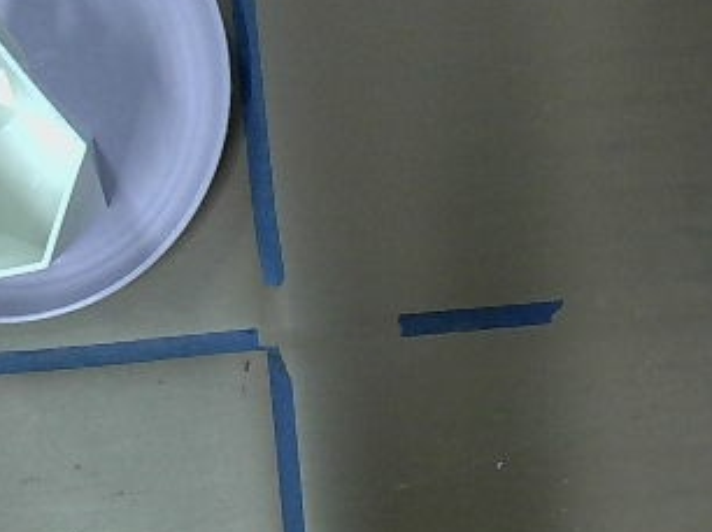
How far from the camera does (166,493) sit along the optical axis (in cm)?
48.9

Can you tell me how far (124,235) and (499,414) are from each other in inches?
7.41

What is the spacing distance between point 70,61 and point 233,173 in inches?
3.33

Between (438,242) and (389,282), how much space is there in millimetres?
28

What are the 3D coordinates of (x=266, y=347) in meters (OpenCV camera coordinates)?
(-0.041, 0.037, 0.490)

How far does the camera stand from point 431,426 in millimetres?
494

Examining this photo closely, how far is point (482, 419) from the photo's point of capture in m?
0.495

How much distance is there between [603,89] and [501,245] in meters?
0.082

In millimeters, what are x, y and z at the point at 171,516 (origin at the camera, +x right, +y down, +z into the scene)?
(-86, 116, 490)

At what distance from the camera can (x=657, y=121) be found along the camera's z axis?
1.621ft

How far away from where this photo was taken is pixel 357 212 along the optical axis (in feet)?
1.606

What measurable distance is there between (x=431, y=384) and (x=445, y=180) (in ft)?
0.305

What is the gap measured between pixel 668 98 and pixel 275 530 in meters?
0.266

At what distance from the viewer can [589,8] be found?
49.2 cm

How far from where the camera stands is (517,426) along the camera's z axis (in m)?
0.496

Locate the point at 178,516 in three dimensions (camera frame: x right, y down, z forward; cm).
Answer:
(-8.3, 11.7, 49.0)

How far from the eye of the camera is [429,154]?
49.0 centimetres

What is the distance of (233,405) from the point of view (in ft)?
1.606
